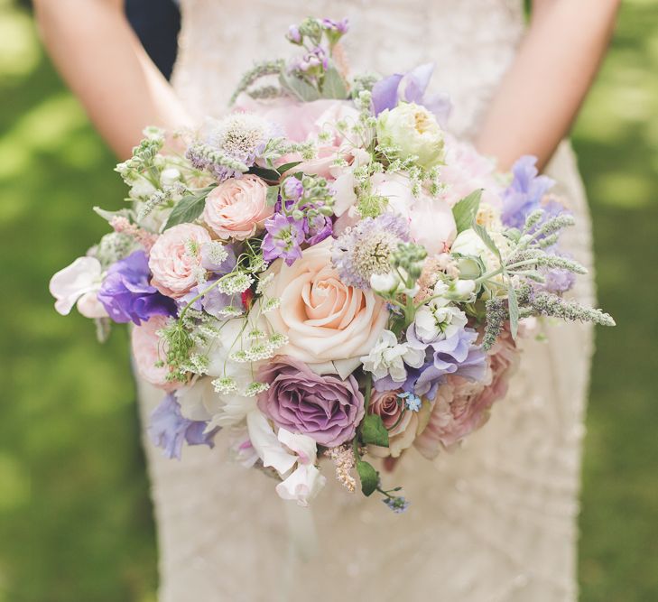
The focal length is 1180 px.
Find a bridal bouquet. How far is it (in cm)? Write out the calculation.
Pixel: (326, 271)
Opposite edges: (50, 289), (574, 262)
Size in pixels = sqrt((574 - 50)^2 + (289 - 262)^2) = 525 px
True size ≈ 29.2 cm
Distance = focal length * true size / size in pixels = 1180 * 29.2 / 525 = 65.6 cm
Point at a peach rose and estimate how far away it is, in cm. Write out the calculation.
Pixel: (323, 313)
Opposite edges: (282, 261), (359, 362)
Size in pixels = sqrt((359 - 282)^2 + (362 - 261)^2) = 127 px
True size ≈ 7.0 cm
Distance = focal length * true size / size in pixels = 1180 * 7.0 / 127 = 65.0 cm
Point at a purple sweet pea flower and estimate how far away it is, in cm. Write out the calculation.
Pixel: (411, 93)
Opposite edges: (373, 87), (449, 100)
Size in pixels = sqrt((449 - 373)^2 + (100 - 87)^2) = 77 px
True size ≈ 4.6 cm
Distance = focal length * true size / size in pixels = 1180 * 4.6 / 77 = 70.5 cm
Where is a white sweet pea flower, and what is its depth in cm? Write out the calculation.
Pixel: (287, 458)
Opposite edges: (250, 412), (315, 495)
Size in pixels = sqrt((315 - 250)^2 + (495 - 412)^2) = 105 px
True size ≈ 5.9 cm
Distance = focal length * true size / size in pixels = 1180 * 5.9 / 105 = 66.3 cm
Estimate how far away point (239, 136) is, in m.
0.649
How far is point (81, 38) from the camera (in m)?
0.869
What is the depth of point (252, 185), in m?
0.646
